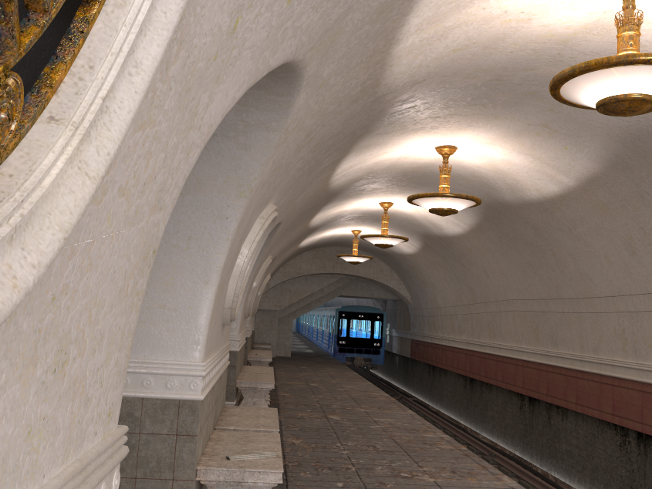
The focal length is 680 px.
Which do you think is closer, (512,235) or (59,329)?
(59,329)

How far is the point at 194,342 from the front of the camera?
480cm

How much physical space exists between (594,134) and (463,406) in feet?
38.4

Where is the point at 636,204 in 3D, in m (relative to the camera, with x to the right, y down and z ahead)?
(3.77, -0.48, 8.26)

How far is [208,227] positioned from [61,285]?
11.3 feet

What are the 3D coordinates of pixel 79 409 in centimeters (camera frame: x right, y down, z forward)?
(-57, 38, 159)

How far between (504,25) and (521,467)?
8.82 metres

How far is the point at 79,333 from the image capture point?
148 centimetres

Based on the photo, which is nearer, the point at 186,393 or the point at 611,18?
the point at 186,393

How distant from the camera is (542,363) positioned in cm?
1276

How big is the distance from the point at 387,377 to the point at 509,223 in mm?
18182

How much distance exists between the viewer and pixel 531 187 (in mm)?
10031

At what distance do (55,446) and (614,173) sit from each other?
7.88 metres

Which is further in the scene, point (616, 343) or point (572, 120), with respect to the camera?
point (616, 343)

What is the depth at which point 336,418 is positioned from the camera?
427 inches

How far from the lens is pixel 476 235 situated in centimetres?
1386

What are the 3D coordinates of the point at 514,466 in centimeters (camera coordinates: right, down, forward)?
(333, 392, 1208)

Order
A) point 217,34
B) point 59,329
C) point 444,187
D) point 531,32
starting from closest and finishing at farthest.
1. point 59,329
2. point 217,34
3. point 531,32
4. point 444,187

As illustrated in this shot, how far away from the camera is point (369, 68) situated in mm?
4886

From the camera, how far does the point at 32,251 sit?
85 cm

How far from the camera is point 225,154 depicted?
437 centimetres

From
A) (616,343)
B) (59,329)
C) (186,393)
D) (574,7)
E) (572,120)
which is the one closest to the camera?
(59,329)

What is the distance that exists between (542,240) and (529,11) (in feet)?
22.2
